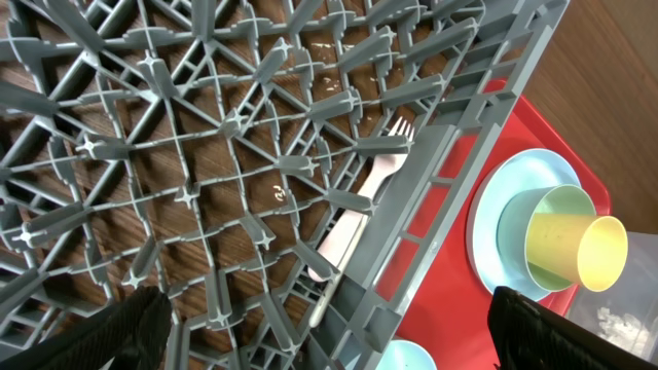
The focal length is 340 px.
For the cup @ [577, 242] versus the plate @ [536, 170], the item nearer the tool tip is the cup.
The red tray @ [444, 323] lies ahead of the gripper tips, along the gripper axis, by 7.8 inches.
The side offset from the fingertips to the red tray works out to 5.2 inches right.
